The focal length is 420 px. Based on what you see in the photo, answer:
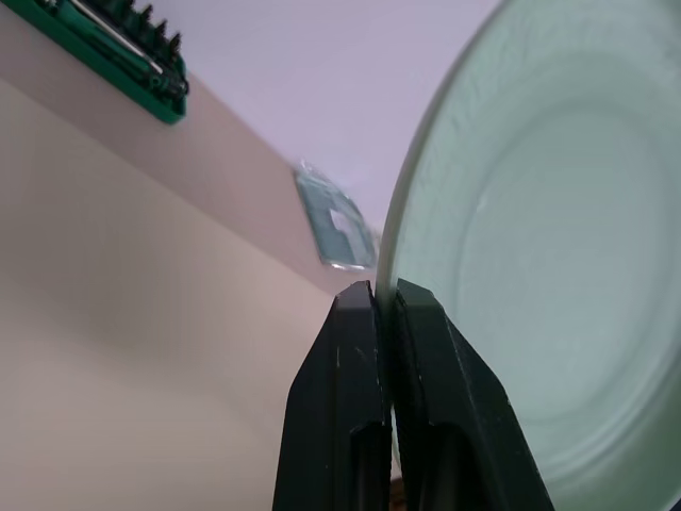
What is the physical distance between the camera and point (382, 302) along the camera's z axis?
86 mm

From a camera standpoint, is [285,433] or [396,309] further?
[396,309]

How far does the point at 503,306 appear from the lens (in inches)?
5.09

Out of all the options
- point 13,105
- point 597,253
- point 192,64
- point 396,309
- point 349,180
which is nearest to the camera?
point 396,309

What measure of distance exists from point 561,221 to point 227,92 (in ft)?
1.45

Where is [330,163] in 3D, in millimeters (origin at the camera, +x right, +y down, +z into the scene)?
(-16, -135, 601)

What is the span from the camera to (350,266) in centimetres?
54.9

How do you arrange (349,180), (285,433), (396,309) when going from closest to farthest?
1. (285,433)
2. (396,309)
3. (349,180)

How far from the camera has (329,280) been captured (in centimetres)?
50.5

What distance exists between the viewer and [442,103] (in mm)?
93

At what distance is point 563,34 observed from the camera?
11.6 centimetres

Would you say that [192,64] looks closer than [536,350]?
No

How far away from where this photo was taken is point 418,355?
0.226ft

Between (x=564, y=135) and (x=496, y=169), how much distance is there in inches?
1.23

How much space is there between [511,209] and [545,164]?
1.9cm

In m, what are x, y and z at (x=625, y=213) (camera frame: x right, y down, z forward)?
(0.102, -0.016, 0.150)

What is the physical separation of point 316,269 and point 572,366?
0.36 metres

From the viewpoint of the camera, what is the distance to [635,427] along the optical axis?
0.539 feet

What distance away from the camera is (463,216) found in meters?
0.12

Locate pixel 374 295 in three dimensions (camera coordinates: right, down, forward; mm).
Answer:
(7, 8, 89)

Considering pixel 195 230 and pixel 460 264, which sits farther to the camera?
pixel 195 230

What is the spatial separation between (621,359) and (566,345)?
0.04 m

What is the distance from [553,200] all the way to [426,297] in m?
0.08
